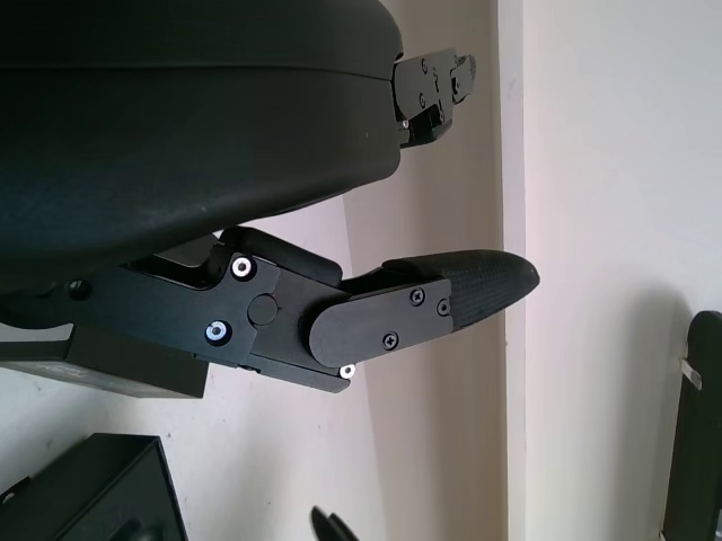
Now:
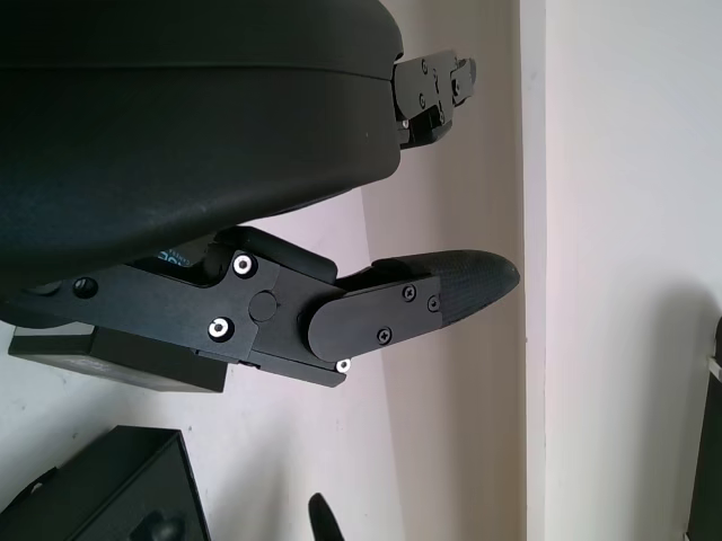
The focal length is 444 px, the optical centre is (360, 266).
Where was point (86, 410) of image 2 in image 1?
[61, 418]
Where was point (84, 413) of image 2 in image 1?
[59, 420]
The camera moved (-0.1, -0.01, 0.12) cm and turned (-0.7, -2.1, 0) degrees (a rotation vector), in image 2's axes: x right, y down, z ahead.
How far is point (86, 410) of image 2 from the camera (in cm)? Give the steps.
In image 1: (61, 418)
Lens distortion: small
With the camera's turn undone = (61, 418) rotated by (0.7, 2.1, 0) degrees = (85, 408)
Disparity in y = 408 - 410 = -2 px, too small to triangulate
Depth by eye: about 12.5 cm
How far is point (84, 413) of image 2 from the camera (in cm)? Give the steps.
In image 1: (59, 420)
Lens distortion: small
With the camera's turn undone = (59, 420) rotated by (0.7, 2.1, 0) degrees = (83, 410)
Disparity in y = 410 - 413 = -3 px, too small to triangulate
Depth by eye: about 12.4 cm
